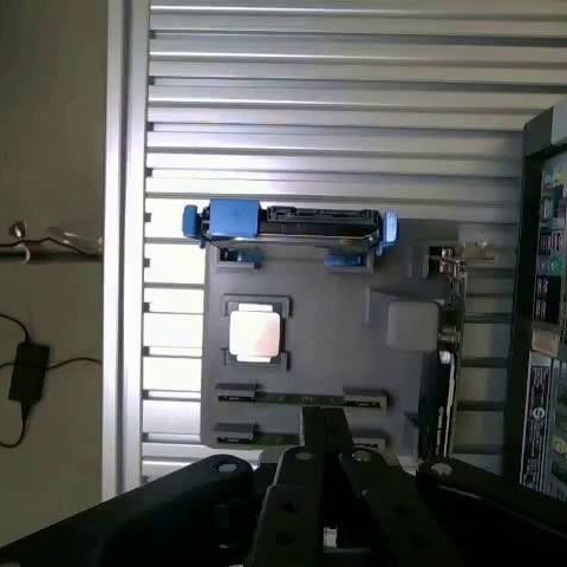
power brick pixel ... [27, 367]
